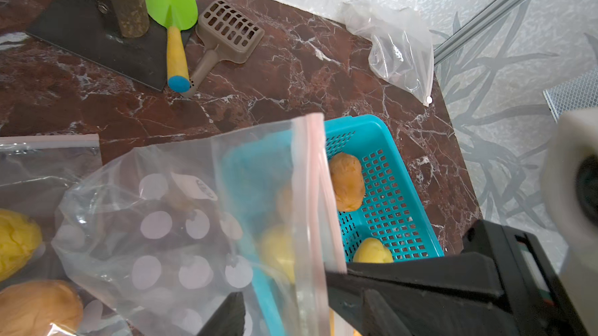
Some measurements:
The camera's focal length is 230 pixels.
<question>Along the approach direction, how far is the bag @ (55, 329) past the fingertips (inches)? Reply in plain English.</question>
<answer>The fingertips would come level with the bag @ (55, 329) after a forward move of 1.8 inches.</answer>
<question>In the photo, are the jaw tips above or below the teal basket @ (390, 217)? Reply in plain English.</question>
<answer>In the photo, the jaw tips are below the teal basket @ (390, 217).</answer>
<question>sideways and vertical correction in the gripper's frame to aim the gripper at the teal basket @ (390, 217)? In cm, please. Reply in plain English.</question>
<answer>The sideways and vertical offset from the gripper's axis to the teal basket @ (390, 217) is 14.2 centimeters to the right and 13.3 centimeters down.</answer>
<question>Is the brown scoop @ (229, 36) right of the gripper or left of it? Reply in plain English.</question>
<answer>Aligning the TCP with the brown scoop @ (229, 36) requires a shift to the left.</answer>
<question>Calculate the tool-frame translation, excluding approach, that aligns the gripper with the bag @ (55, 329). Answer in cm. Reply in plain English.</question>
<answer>To line the gripper up with the bag @ (55, 329) in its own frame, it should move 19.7 centimeters to the left and 9.5 centimeters down.</answer>
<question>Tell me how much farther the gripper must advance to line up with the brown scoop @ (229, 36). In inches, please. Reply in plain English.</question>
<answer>For the fingertips to be even with the brown scoop @ (229, 36), the arm must advance 14.0 inches.</answer>
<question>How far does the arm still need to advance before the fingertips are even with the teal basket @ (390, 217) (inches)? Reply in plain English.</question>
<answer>The forward offset of the teal basket @ (390, 217) from the gripper's fingertips along the tool axis is 9.2 inches.</answer>
